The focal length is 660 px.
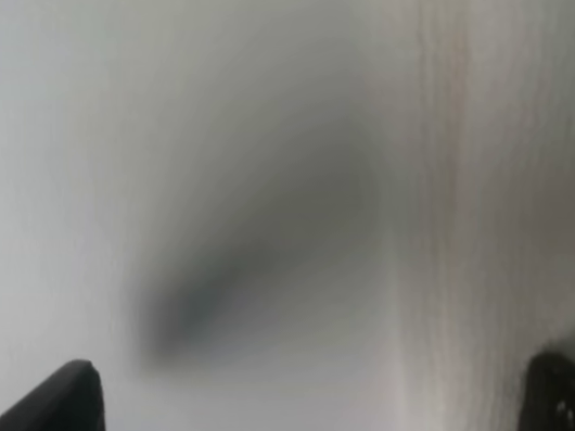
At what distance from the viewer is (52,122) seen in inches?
4.45

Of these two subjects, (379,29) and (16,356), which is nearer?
(379,29)

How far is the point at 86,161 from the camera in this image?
0.380ft

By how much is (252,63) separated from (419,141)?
31 millimetres

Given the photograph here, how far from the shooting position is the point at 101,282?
12.4 cm

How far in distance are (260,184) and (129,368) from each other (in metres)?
0.047

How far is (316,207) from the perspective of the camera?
117 mm

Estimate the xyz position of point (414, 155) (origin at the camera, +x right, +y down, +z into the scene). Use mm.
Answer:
(22, -10, 112)

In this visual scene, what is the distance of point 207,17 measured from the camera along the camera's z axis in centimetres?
10.6

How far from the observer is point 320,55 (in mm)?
105

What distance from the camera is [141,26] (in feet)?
0.350

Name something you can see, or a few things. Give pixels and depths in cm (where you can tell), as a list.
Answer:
- bare table [40,124]: 11.3 cm
- towel [519,178]

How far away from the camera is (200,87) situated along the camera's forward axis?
0.110m

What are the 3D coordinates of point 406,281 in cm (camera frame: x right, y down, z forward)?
(2.2, 1.2, 12.1)

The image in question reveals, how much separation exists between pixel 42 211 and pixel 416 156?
6.7 cm

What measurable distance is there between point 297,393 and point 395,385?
0.019 m
